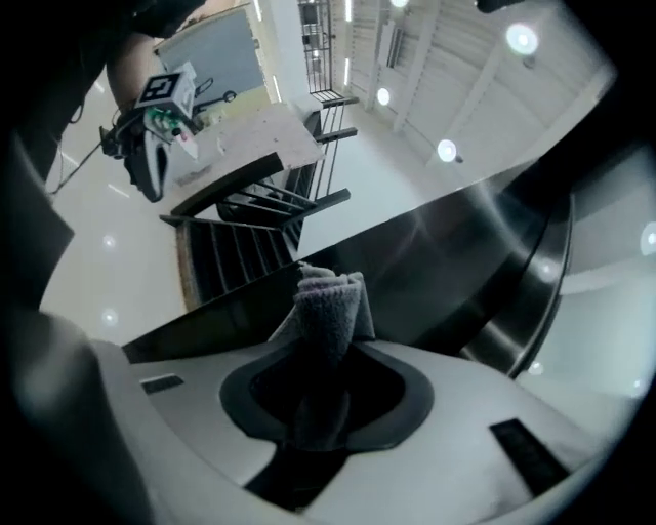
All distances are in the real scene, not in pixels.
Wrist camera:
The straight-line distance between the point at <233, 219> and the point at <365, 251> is 2.68 meters.
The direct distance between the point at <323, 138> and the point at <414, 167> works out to 2.75 meters.
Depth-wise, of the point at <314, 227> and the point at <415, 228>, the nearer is the point at <415, 228>.
